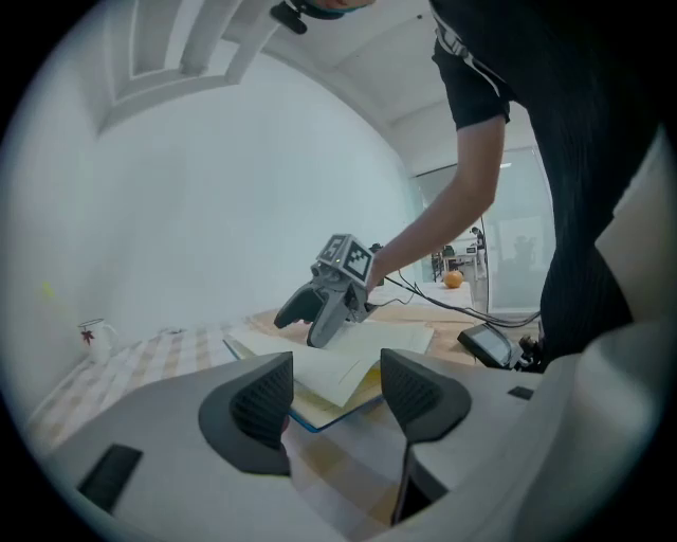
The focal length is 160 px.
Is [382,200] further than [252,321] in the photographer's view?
Yes

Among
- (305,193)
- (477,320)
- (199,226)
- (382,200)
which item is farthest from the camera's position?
(382,200)

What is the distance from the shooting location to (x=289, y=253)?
67.1cm

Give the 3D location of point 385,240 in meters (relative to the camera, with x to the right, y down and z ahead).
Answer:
(0.416, -0.258, 1.365)

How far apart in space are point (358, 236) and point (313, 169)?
1.647ft

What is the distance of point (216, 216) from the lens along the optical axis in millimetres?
458

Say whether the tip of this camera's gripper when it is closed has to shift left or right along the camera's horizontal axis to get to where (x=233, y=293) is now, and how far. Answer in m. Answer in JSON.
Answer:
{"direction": "left", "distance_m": 0.374}

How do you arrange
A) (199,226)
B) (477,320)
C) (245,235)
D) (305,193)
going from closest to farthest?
(477,320)
(199,226)
(245,235)
(305,193)

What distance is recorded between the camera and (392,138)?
8.008ft

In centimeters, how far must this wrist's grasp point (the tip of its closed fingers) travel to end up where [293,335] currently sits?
27.6

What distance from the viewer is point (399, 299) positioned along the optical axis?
52.3 cm

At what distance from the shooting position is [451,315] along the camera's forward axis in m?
0.314

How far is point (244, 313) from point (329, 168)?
3.027 ft

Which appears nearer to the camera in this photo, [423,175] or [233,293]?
[233,293]

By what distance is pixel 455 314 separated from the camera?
31.3 centimetres

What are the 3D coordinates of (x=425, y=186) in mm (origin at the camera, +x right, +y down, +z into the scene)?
(1687, -1611, 2656)

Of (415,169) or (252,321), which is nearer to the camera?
(252,321)

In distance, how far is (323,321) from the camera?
222 mm

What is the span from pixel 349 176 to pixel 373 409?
48.32 inches

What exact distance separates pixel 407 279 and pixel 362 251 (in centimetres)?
158.5

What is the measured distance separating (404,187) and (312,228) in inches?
73.78

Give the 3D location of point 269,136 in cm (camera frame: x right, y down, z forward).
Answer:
(-33.5, -64.8, 59.8)

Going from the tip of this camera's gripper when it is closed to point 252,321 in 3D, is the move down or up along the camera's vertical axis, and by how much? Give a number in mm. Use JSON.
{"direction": "down", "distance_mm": 108}

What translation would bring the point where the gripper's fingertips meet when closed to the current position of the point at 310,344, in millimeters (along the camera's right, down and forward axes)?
(-47, 50, 97)

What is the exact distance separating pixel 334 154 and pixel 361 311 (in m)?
1.092

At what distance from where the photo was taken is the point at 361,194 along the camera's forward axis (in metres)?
1.136

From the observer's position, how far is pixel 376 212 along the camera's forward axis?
4.195 ft
